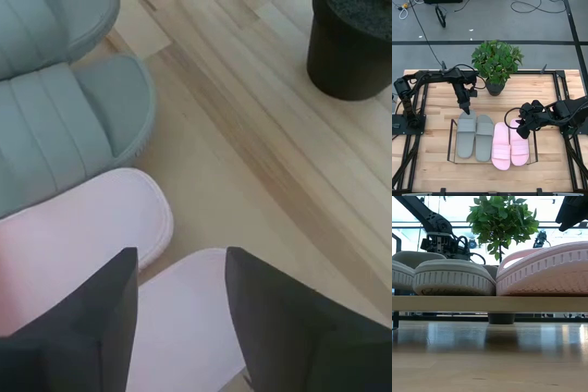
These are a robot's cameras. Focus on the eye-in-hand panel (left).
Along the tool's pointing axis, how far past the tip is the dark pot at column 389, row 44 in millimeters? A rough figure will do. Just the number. 180
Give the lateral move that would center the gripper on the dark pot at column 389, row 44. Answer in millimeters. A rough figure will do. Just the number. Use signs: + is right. 160
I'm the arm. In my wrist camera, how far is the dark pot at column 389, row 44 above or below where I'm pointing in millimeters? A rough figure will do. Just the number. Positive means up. 72
